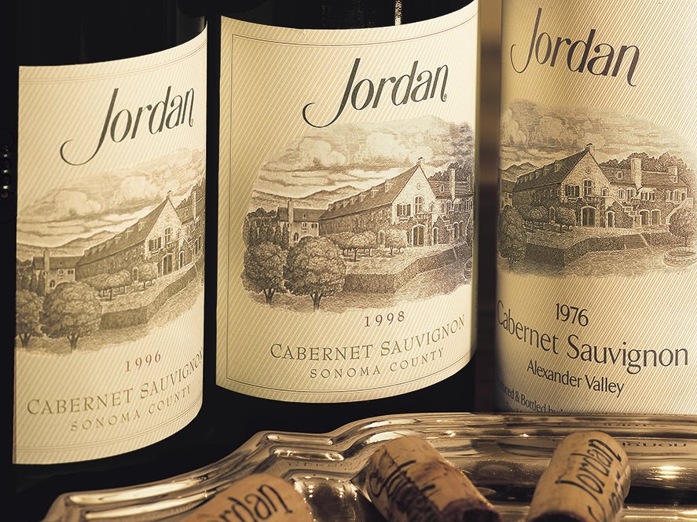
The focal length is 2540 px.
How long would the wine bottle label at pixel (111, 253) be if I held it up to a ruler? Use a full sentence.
The object referred to as the wine bottle label at pixel (111, 253) is roughly 9.1 cm long.

